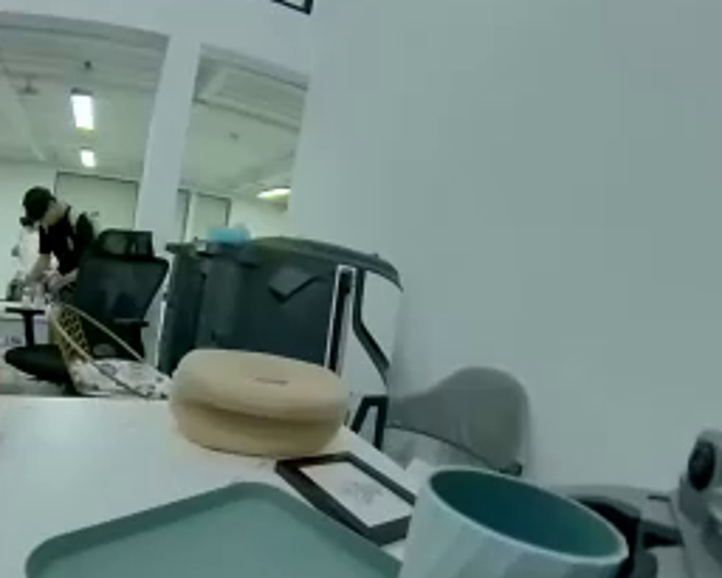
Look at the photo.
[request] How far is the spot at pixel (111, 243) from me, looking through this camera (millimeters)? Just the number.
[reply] 1997
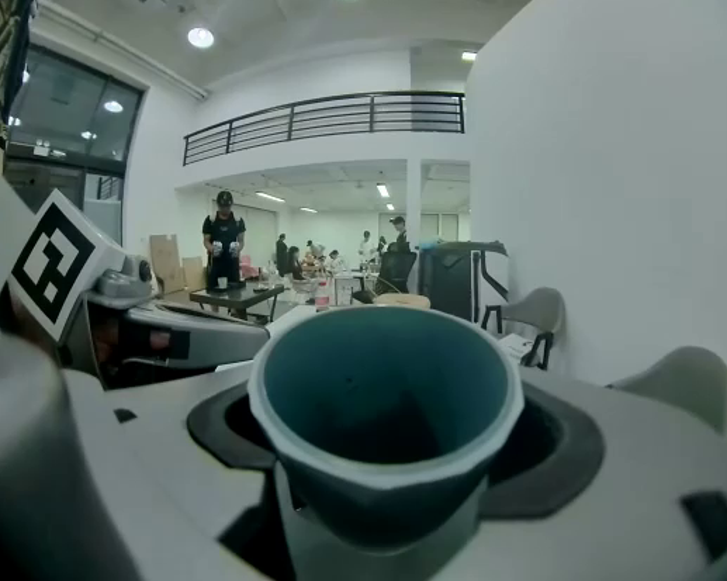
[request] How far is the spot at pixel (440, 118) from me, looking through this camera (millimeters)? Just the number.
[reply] 2625
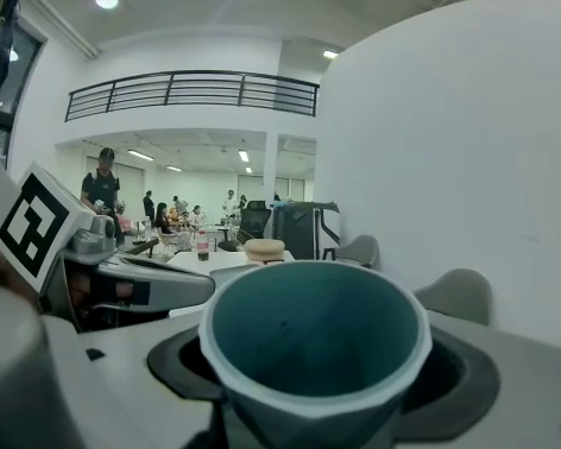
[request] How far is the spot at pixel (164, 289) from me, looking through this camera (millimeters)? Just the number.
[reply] 129
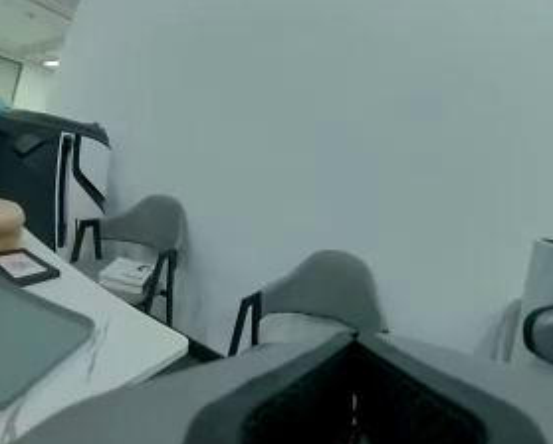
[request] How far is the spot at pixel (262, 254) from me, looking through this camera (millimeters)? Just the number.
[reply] 1337
